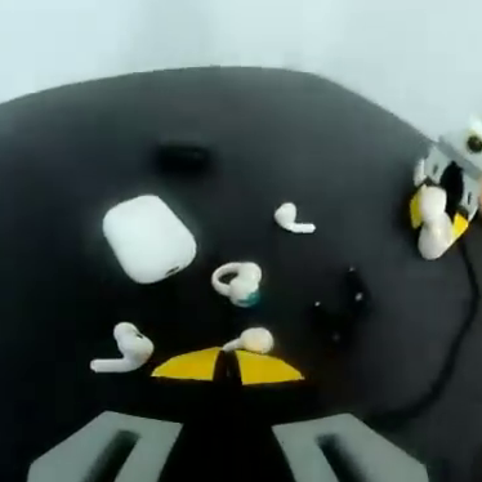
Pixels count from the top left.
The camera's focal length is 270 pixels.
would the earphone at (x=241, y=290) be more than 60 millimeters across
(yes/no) no
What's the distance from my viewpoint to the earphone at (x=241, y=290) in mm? 143 millimeters
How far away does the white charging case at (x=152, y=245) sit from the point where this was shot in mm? 149 millimeters
